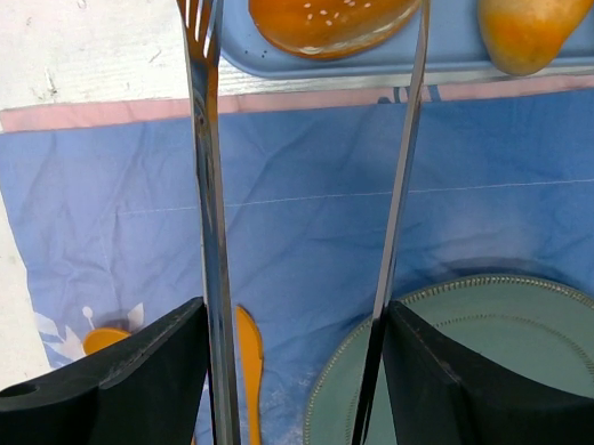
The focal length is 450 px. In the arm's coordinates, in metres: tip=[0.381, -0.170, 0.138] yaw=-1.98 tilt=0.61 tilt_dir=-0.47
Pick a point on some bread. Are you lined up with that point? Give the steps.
Bread: pixel (336, 10)
Going straight down, the gripper lands at: (297, 233)
Offset right in the picture ≈ 0.017 m
Offset up in the picture ≈ 0.106 m
Picture right, in the arm's axes = (cos(yaw), sin(yaw)) = (cos(-1.98), sin(-1.98)) = (-0.398, -0.917)
Picture up, in the arm's axes = (-sin(yaw), cos(yaw)) = (0.917, -0.398)
Move = offset right × picture right + offset up × picture up = 0.017 × (-0.398, -0.917) + 0.106 × (0.917, -0.398) = (0.090, -0.058) m
New position = tip + move = (0.381, -0.170) + (0.090, -0.058) = (0.471, -0.228) m
Length of the move = √(0.090² + (-0.058)²) = 0.107 m
Lined up (within 0.02 m)? 0.107 ≥ 0.02, so no
